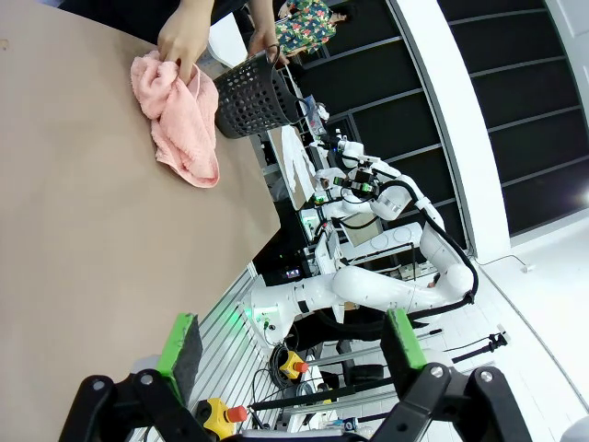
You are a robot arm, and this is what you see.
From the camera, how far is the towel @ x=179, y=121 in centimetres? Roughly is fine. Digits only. 58
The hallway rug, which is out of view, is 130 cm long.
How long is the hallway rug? The hallway rug is 130 cm long.
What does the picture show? A person's hands hold a pink cloth and a dark basket at a table, with white robot arms behind and black and green gripper fingers at the bottom edge.
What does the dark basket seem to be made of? It seems to be made of plastic.
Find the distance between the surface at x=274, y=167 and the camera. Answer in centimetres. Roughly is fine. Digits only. 202
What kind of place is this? A robotics lab or workshop
